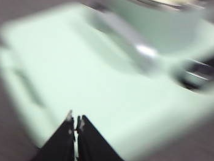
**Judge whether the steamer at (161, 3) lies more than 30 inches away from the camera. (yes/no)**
no

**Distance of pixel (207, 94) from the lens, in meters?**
0.396

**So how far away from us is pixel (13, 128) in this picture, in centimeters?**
41.0

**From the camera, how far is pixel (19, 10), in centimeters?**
62.2

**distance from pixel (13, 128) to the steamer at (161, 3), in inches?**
11.0

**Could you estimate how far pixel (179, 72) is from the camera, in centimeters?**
41.7

